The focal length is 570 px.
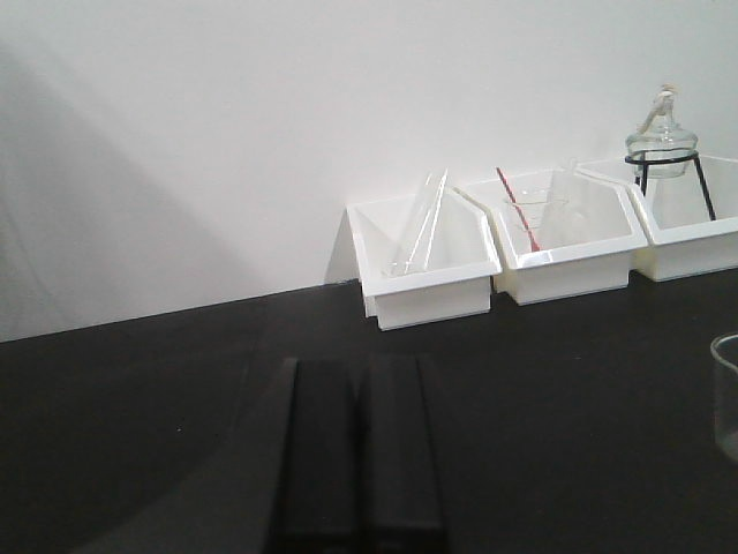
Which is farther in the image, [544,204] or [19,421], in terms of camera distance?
[544,204]

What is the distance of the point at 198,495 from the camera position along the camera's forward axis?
0.073m

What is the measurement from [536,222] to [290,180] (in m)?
0.362

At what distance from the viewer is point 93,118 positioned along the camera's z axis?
2.538ft

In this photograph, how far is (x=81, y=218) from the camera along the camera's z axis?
805 mm

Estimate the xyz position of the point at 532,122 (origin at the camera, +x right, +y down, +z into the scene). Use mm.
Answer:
(250, -184, 820)

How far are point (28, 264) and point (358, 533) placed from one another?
34.56 inches

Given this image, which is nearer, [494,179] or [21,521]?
[21,521]

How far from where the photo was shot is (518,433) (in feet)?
1.445

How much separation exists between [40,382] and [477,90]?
0.673 metres

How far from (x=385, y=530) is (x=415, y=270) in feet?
2.362

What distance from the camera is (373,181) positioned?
82.4 cm

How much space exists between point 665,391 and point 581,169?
419mm

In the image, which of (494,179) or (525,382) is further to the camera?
(494,179)

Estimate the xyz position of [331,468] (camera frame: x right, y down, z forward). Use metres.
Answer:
(-0.004, 0.031, 0.082)

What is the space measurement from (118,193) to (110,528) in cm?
50.5

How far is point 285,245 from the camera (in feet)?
2.750

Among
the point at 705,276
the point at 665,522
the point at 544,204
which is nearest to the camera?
the point at 665,522

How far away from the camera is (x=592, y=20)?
789 mm

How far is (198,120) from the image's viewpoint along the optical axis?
0.784 m

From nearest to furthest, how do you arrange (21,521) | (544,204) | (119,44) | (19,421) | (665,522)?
(665,522) < (21,521) < (19,421) < (119,44) < (544,204)

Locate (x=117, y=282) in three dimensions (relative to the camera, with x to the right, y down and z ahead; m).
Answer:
(-0.349, 0.044, 0.831)

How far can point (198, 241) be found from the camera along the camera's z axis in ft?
2.712
